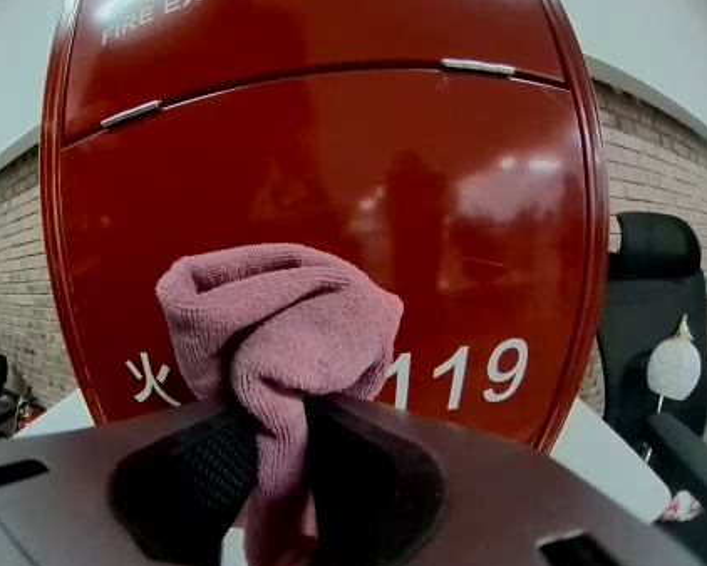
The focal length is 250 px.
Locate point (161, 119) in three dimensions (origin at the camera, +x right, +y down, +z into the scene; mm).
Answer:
(-84, -76, 80)

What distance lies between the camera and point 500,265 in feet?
0.37

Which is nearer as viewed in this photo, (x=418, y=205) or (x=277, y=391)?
(x=277, y=391)

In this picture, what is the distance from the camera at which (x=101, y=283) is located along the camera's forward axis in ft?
0.31

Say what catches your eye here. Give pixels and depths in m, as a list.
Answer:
- bunched pink cloth (280, 329): 0.084 m

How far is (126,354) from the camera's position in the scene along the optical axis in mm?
104

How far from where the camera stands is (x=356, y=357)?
0.09 metres

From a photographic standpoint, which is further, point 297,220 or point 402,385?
point 402,385

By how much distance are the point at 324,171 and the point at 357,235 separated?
0.095 feet

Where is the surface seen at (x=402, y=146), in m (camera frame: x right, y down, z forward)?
(0.022, -0.054, 0.096)

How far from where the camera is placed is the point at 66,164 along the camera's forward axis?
0.245ft

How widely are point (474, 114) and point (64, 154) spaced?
0.22 metres

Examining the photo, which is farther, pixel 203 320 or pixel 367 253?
pixel 367 253

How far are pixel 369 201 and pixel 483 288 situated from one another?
6.4 cm

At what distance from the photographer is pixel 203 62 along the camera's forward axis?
7.6 centimetres

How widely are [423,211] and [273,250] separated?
0.06 metres

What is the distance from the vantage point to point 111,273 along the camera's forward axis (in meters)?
0.09

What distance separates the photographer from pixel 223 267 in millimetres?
87
